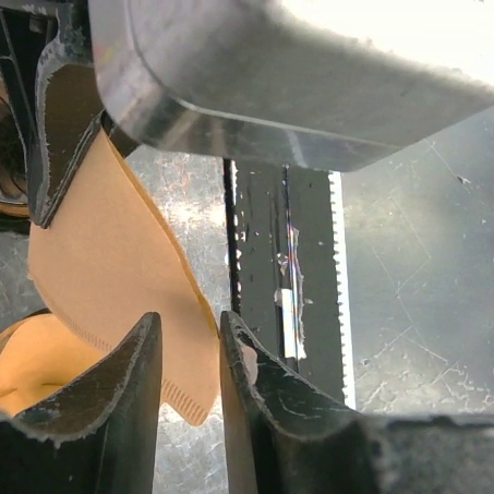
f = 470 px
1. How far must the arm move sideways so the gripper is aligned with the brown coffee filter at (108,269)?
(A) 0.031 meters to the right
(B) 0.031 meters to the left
(B) 0.031 meters to the left
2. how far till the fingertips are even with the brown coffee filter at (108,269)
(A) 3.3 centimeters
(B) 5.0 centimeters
(A) 3.3 centimeters
